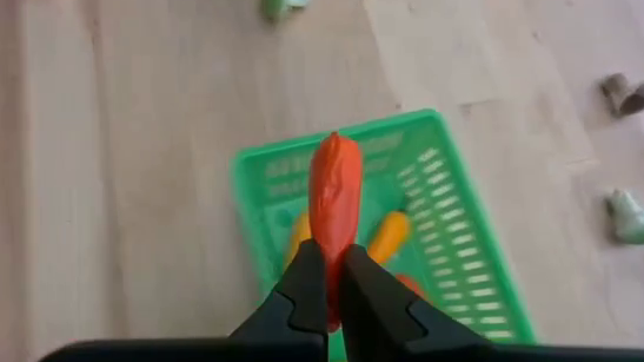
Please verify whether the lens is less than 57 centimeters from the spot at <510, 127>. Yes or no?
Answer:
yes
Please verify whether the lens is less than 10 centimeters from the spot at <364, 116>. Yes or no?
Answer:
no
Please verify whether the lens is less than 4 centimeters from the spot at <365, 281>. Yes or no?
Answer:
no
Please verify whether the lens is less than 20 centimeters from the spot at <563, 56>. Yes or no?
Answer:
no
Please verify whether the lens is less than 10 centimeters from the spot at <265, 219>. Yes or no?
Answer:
no
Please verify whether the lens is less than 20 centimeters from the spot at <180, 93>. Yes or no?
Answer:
no
